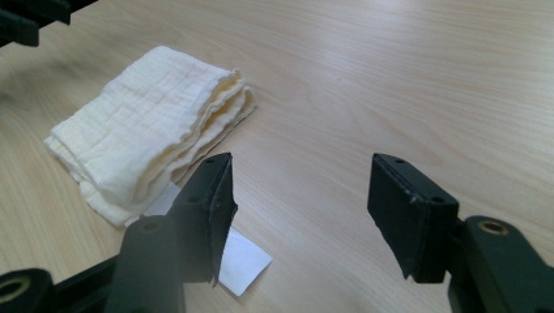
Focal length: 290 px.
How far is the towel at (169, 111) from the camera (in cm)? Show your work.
True span ≈ 14.7 cm
Edge pixels: (80, 184), (222, 69)
Apparent span = √((222 - 80)² + (184 - 69)²) = 183 px
Distance from the camera = focal length · true span / apparent span = 290 · 14.7 / 183 = 23.3 cm
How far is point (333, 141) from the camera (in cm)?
20.7
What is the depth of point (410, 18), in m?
0.29
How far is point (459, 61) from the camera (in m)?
0.24
